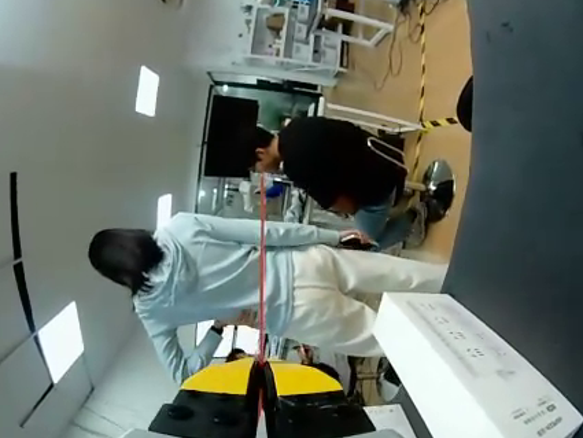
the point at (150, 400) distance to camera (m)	2.37
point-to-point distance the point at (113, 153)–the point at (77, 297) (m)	1.53
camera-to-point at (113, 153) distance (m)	2.57
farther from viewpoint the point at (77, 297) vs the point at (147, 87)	point at (147, 87)
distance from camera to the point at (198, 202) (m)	5.92
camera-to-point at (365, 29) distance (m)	2.93
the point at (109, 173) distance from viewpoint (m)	2.56
